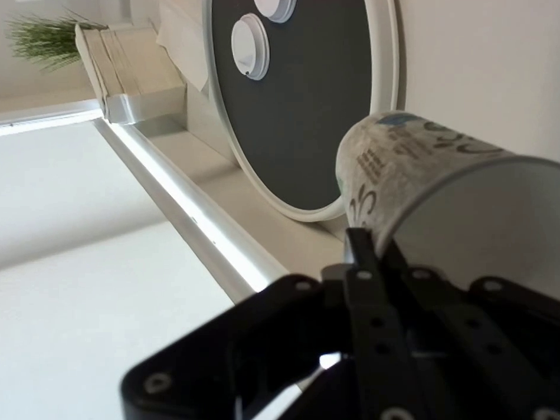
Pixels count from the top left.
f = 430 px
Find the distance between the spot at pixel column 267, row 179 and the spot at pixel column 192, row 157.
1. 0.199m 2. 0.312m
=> 2
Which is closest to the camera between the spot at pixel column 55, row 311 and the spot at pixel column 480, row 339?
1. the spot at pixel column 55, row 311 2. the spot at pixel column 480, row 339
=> 2
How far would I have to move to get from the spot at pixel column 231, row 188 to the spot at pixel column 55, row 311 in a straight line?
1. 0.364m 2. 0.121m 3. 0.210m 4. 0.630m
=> 1
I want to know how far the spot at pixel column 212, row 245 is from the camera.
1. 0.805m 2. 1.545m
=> 1
